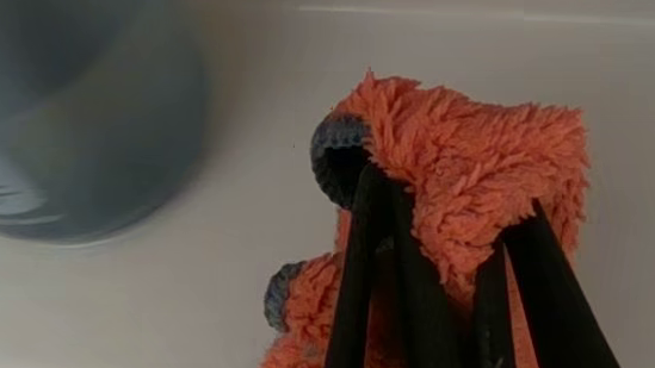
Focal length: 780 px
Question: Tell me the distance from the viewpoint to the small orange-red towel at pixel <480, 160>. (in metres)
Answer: about 0.117 metres

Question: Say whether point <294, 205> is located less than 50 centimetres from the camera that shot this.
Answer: yes

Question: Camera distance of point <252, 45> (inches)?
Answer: about 10.0 inches

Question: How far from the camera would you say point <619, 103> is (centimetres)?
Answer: about 22.8 centimetres

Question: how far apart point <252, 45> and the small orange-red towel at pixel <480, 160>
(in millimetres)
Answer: about 151 millimetres

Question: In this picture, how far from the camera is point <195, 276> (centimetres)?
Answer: about 21.9 centimetres

